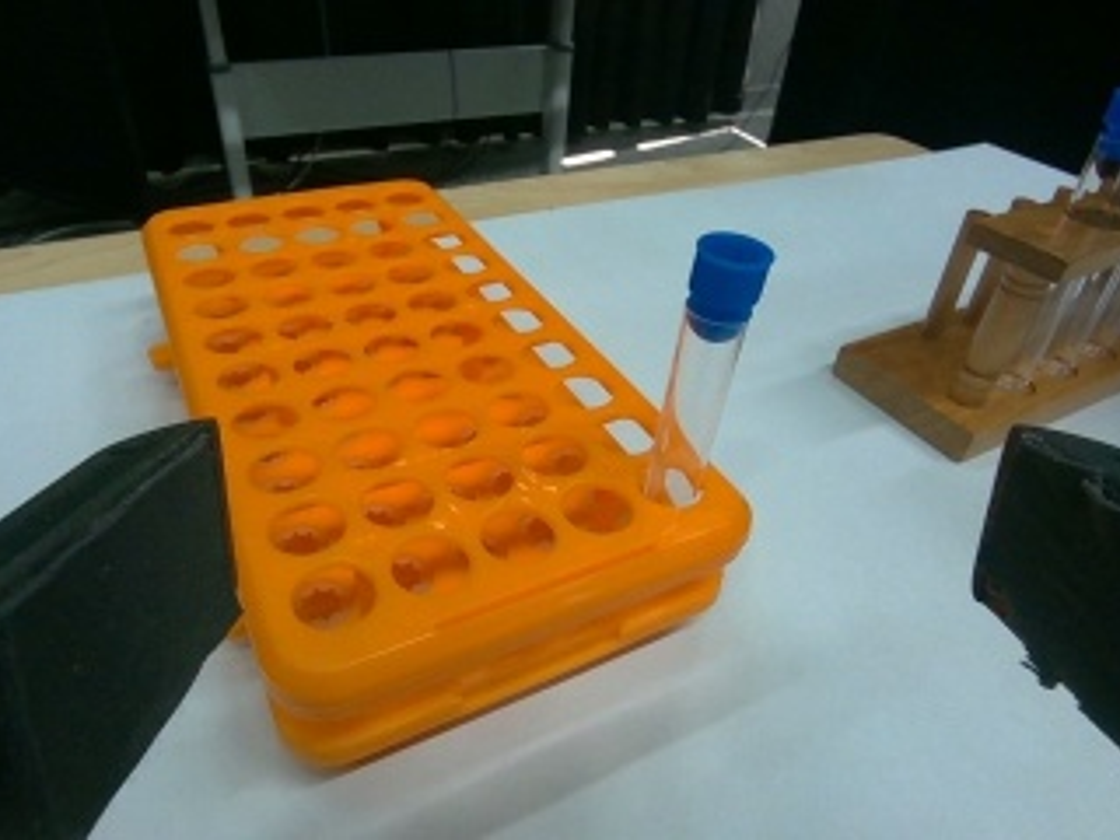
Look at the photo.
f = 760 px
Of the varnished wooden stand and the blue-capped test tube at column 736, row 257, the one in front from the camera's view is the blue-capped test tube.
